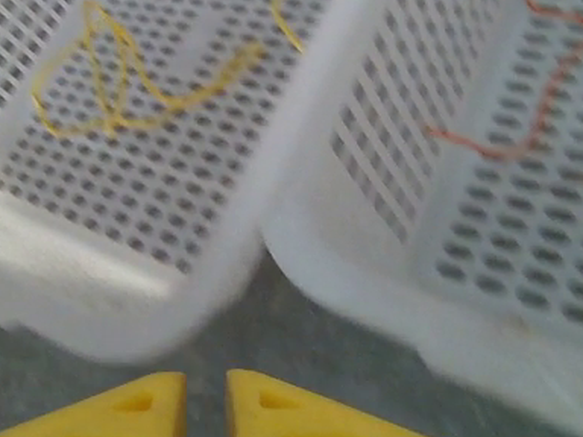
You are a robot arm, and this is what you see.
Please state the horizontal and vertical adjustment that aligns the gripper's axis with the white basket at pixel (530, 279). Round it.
right by 13 centimeters, down by 7 centimeters
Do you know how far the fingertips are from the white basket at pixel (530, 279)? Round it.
19 centimeters
